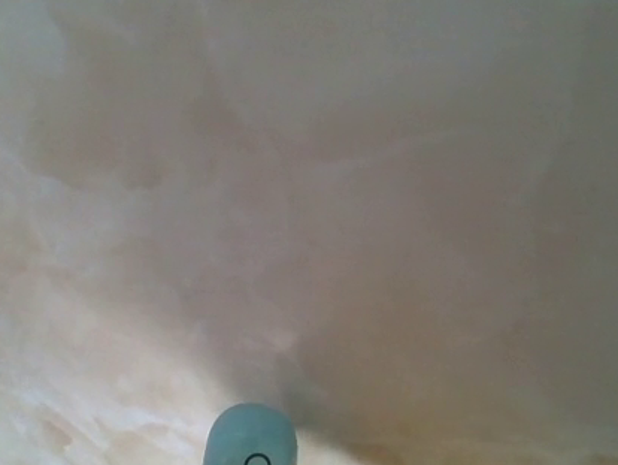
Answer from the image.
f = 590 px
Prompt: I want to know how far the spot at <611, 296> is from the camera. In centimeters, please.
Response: The spot at <611, 296> sits about 7 cm away.

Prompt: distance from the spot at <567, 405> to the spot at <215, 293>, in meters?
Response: Around 0.05 m, point to point.

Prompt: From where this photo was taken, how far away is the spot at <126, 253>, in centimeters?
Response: I'd estimate 11 cm.

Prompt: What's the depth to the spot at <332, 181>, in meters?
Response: I'd estimate 0.08 m.

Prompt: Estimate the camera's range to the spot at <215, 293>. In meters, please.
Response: Around 0.10 m.

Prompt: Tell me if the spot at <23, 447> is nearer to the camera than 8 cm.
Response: No.

